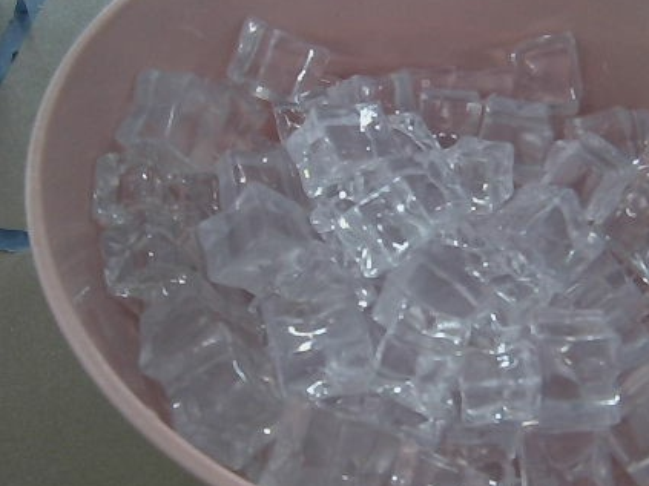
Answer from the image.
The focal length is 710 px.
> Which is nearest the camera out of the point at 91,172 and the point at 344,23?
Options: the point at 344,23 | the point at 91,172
the point at 91,172
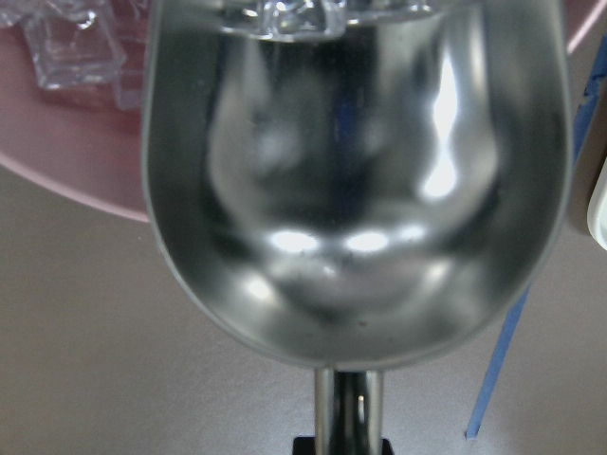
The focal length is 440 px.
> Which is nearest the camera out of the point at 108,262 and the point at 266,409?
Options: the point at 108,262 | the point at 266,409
the point at 108,262
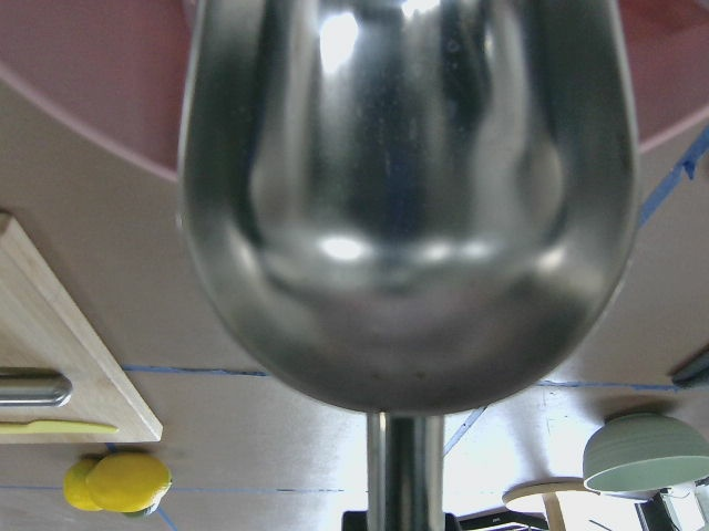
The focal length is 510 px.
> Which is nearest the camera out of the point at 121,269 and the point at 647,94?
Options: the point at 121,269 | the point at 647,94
the point at 647,94
